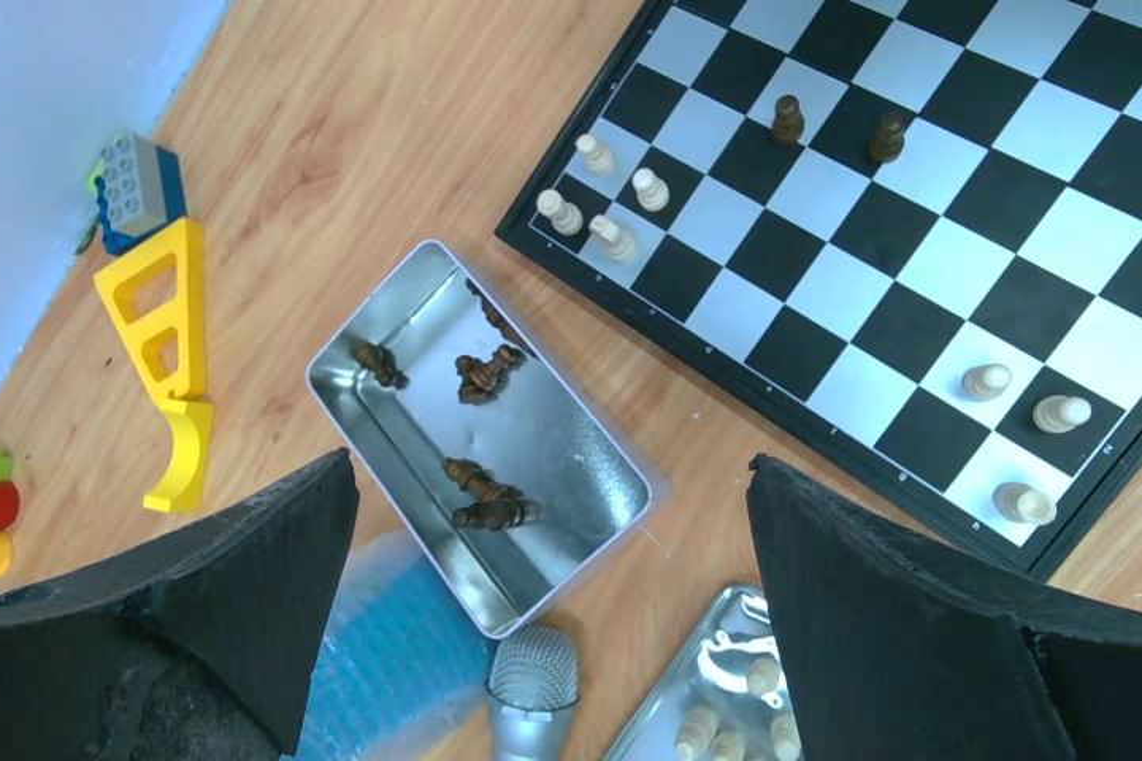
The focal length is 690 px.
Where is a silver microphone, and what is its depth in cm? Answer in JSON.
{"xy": [533, 674], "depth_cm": 34.1}
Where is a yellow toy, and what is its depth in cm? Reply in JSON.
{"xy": [173, 498], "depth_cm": 45.8}
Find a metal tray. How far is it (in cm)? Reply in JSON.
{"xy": [548, 444], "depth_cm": 39.1}
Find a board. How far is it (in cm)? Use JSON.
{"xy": [833, 276], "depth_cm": 32.8}
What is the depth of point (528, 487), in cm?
39.2
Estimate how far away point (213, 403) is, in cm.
48.1
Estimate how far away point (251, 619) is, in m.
0.097
